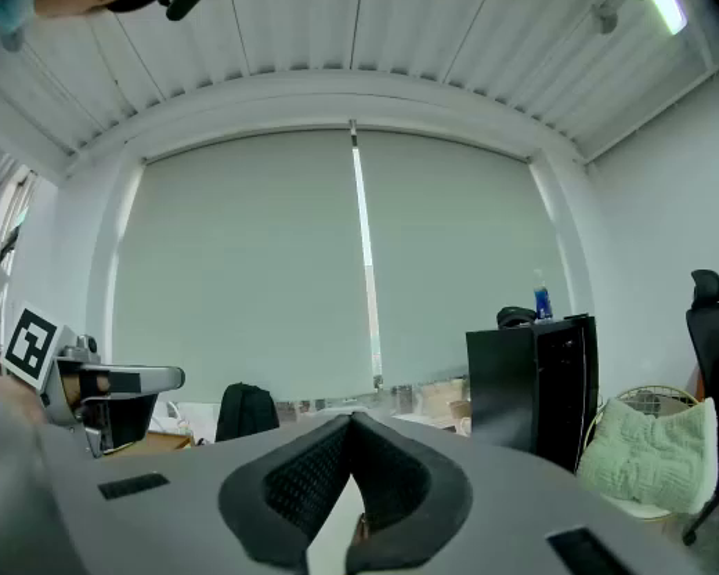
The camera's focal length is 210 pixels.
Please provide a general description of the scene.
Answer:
The photo shows a white-walled room with a ribbed ceiling and a wide window covered by two large blinds, seen from behind a dark gripper. A black cabinet with items on top stands to the right, near a chair holding a cushion. To the left are a metallic device with a black-and-white square marker and a dark backpack.
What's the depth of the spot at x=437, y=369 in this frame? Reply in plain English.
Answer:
Depth: 108.0 cm.
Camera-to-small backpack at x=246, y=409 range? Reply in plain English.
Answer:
83.6 cm from the camera.
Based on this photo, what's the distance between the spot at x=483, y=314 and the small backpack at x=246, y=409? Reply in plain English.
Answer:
I'd say 145.7 cm.
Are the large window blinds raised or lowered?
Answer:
Lowered
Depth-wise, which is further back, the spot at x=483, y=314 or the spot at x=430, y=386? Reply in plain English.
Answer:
The spot at x=430, y=386 is further away.
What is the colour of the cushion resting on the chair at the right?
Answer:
Pale green
